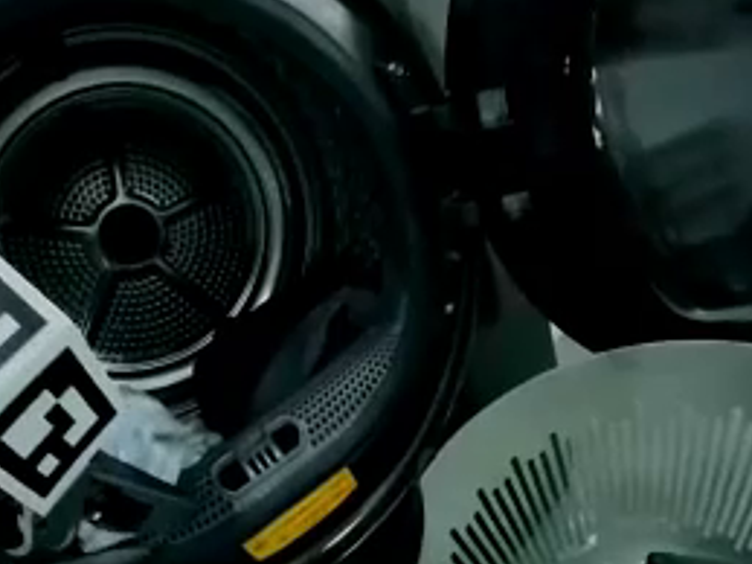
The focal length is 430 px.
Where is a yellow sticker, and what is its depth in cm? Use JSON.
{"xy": [300, 516], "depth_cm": 32.2}
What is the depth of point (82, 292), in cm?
56.5
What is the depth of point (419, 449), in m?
0.363
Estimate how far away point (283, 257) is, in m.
0.694
